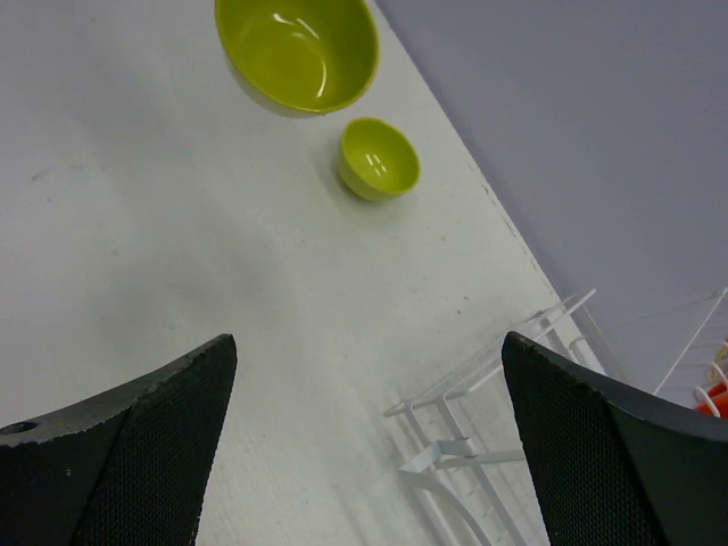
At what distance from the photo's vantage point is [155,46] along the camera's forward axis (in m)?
0.52

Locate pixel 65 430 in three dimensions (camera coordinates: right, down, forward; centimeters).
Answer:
(-5.0, 2.4, 7.1)

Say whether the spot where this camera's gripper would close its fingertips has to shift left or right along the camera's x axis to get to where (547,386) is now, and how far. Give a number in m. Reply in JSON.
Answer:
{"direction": "right", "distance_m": 0.045}

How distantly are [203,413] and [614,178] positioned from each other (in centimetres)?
64.7

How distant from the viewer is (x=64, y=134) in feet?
1.41

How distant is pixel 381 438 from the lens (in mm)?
470

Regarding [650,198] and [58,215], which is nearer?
[58,215]

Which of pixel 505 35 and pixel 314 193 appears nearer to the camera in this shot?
pixel 314 193

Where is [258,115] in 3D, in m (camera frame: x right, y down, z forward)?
(-0.142, -0.205, 0.555)

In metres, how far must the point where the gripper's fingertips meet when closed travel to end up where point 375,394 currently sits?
0.35

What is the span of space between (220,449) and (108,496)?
345 millimetres

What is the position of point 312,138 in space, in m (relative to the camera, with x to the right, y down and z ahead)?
(-0.079, -0.185, 0.584)

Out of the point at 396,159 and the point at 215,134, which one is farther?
the point at 396,159

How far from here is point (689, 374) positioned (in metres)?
0.63

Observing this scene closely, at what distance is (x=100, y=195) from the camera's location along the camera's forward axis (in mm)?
424

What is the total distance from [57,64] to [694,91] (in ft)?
2.31

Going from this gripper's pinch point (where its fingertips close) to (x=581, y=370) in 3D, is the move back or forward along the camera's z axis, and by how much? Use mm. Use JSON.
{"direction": "back", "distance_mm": 43}

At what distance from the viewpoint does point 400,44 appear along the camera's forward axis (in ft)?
2.51

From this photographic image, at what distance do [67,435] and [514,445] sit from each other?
0.56m

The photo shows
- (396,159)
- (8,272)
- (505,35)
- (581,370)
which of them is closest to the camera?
(581,370)

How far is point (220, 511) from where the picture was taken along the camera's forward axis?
37.3 cm

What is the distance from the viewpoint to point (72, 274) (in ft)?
1.27

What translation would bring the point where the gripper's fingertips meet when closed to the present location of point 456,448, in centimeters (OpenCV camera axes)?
(7.6, 13.3, 25.0)

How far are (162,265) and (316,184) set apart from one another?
0.700 feet

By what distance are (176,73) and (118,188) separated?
0.17 m

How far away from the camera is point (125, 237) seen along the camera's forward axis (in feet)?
1.38

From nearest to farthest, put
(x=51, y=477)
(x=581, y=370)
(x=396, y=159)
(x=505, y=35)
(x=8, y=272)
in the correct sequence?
(x=51, y=477) → (x=581, y=370) → (x=8, y=272) → (x=396, y=159) → (x=505, y=35)
